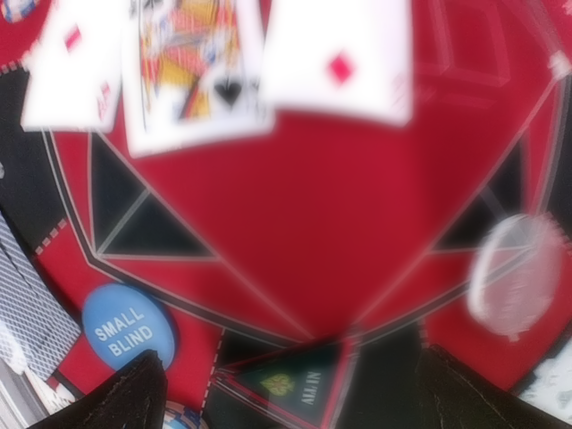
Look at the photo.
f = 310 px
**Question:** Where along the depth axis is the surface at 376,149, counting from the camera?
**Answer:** 11.5 cm

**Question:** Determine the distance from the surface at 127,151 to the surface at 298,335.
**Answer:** 10.5 cm

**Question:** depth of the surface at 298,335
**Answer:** 12.2 cm

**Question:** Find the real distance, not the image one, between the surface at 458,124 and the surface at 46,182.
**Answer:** 19.0 cm

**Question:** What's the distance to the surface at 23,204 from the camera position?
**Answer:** 11.3 cm

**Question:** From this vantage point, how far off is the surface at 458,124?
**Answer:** 11.5 cm

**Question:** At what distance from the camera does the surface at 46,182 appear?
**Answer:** 11.3 cm

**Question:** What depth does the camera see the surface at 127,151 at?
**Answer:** 11.3 cm

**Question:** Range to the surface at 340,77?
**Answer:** 10.9 cm

